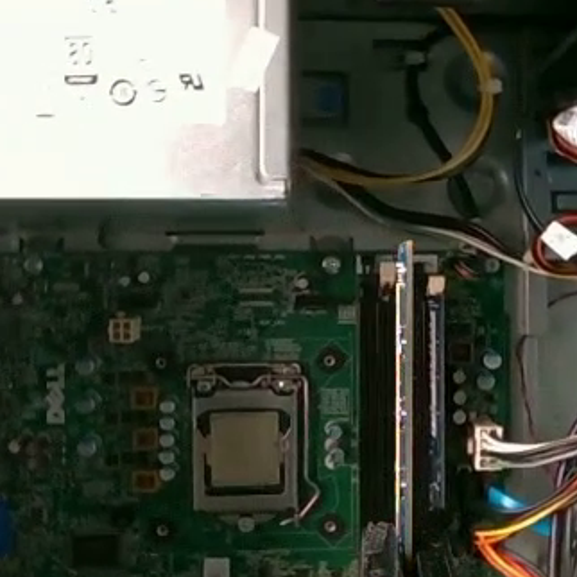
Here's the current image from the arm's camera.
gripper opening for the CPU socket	0.04 m.
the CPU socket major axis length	0.07 m.
